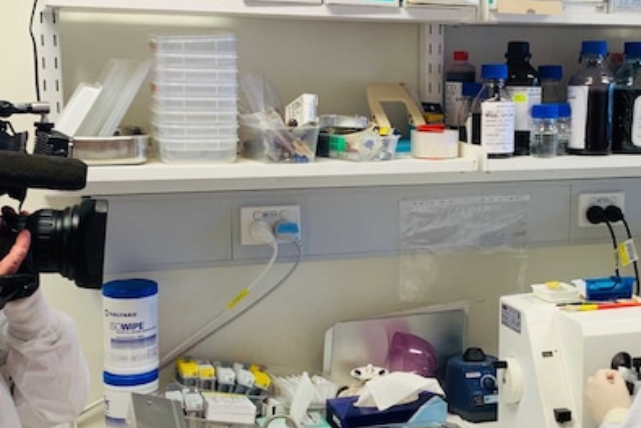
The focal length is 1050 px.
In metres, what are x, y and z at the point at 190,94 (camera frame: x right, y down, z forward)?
(-0.22, -0.21, 1.90)

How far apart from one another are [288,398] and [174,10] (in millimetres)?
755

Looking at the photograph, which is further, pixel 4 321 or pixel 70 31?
pixel 70 31

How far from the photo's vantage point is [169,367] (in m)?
2.16

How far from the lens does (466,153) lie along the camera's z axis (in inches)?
80.5

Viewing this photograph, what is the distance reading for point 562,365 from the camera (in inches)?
72.5

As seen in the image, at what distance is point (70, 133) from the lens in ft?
6.08

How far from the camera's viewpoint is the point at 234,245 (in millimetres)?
2162

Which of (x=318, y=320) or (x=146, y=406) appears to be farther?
(x=318, y=320)

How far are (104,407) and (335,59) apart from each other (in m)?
0.84

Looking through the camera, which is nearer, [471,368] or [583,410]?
[583,410]

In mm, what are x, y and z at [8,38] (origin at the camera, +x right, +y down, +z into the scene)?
(-559, -316, 2028)

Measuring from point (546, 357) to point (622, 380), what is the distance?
24cm

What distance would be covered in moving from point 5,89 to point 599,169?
3.77ft

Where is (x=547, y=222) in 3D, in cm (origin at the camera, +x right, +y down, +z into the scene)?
(52, 2, 235)

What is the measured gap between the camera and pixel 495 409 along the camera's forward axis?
2.11 meters

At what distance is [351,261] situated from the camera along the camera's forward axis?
2.25 meters

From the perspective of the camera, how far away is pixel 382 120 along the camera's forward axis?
6.86 feet

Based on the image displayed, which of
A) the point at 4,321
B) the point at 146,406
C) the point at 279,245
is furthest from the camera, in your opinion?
the point at 279,245

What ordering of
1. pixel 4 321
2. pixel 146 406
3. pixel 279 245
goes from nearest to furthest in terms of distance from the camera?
pixel 4 321 → pixel 146 406 → pixel 279 245

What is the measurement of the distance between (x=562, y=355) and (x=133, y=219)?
2.83ft

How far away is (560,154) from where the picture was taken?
210 centimetres

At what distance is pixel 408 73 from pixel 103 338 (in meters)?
0.82
